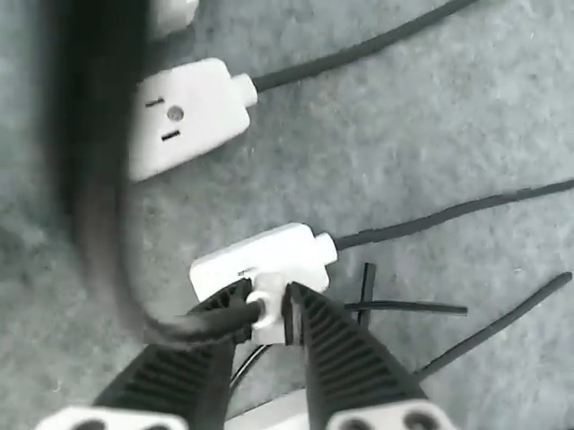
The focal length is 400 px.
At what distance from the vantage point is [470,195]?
0.646 feet

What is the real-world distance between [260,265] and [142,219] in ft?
0.167

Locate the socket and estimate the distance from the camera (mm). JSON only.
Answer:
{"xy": [261, 256], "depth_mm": 153}

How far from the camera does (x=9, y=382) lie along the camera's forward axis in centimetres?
15.1

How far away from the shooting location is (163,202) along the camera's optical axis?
16.2 centimetres

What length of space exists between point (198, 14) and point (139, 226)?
0.088 meters

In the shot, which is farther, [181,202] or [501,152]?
[501,152]

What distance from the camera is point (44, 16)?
150 millimetres

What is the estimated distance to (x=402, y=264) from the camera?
18.9 cm

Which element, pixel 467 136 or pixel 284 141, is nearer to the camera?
pixel 284 141

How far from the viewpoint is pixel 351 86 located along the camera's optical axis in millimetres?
180

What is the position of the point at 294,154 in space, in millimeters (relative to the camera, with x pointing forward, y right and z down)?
(175, -1, -26)

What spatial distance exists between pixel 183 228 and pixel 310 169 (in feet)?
0.195

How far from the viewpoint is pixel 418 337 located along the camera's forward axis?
0.192 meters

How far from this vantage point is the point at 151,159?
142mm

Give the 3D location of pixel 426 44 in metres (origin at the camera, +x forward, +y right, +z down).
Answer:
(0.189, 0.061, -0.080)

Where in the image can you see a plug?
[266, 295]

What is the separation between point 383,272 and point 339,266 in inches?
0.86
